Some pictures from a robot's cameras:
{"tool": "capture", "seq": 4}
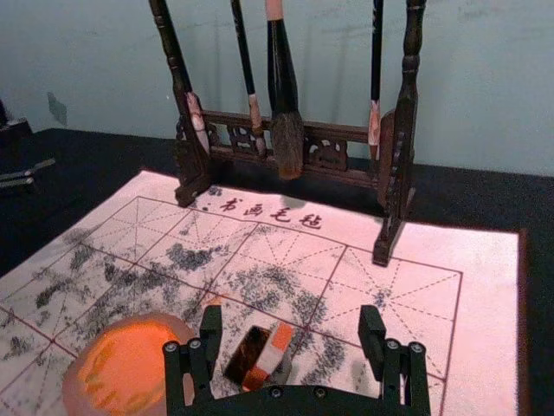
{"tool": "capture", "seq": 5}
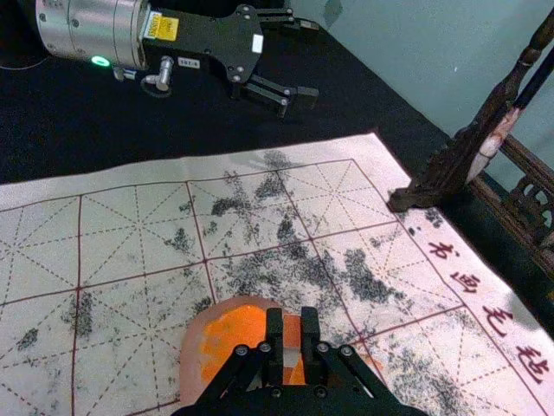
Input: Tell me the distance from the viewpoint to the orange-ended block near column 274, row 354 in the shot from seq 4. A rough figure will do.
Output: It's roughly 19 centimeters from the lens.
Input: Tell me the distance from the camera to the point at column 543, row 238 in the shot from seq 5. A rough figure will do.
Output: About 25 centimeters from the camera.
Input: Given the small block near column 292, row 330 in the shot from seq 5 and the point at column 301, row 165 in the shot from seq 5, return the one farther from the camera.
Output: The point at column 301, row 165 in the shot from seq 5 is more distant.
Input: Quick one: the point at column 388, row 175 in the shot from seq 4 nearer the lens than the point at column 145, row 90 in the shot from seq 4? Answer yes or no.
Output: Yes.
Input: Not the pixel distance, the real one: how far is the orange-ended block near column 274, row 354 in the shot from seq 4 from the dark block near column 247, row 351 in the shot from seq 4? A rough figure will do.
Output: 4 centimeters
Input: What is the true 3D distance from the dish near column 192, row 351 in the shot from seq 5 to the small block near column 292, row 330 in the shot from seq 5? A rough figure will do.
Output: About 11 centimeters.
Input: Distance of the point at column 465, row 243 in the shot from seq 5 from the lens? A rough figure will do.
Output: I'd estimate 33 centimeters.
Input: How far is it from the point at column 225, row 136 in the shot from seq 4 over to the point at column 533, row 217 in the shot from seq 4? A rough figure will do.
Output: ~39 centimeters
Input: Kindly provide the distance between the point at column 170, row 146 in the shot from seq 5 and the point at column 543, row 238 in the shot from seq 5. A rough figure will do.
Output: Looks like 36 centimeters.
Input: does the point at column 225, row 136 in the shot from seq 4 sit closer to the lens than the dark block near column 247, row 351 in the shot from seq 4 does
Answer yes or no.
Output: No.
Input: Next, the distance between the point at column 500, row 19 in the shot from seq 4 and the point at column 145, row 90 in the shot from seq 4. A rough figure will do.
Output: I'd say 50 centimeters.
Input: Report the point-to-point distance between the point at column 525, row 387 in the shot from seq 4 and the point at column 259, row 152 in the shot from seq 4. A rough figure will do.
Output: Around 29 centimeters, point to point.
